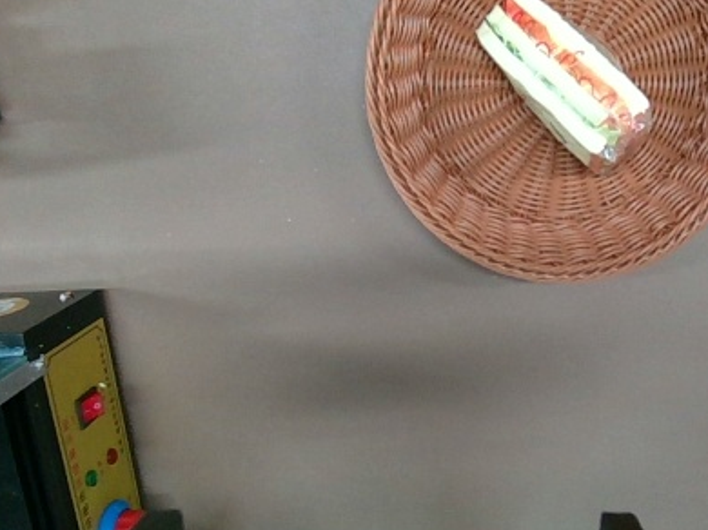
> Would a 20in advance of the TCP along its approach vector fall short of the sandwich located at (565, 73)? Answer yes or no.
no
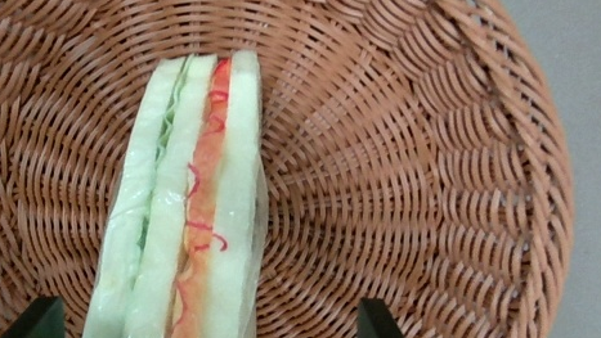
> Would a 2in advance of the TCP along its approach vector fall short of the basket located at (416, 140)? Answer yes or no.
yes
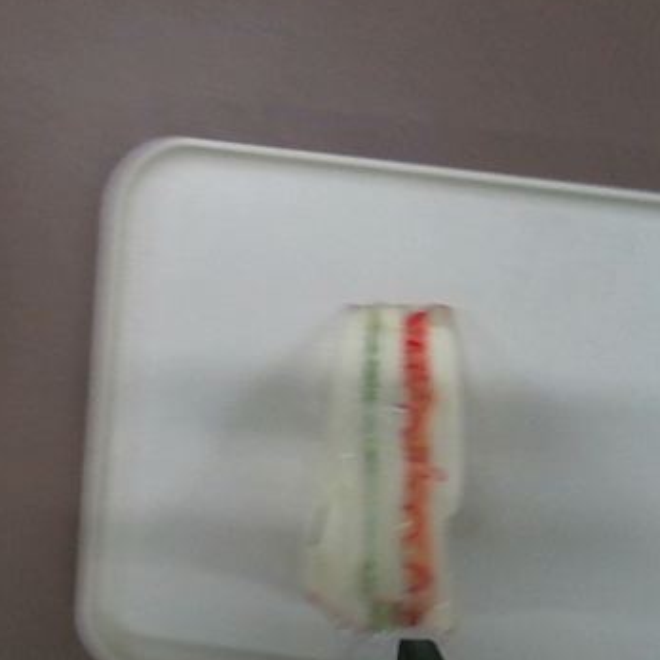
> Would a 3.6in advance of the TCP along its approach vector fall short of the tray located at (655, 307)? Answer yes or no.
yes
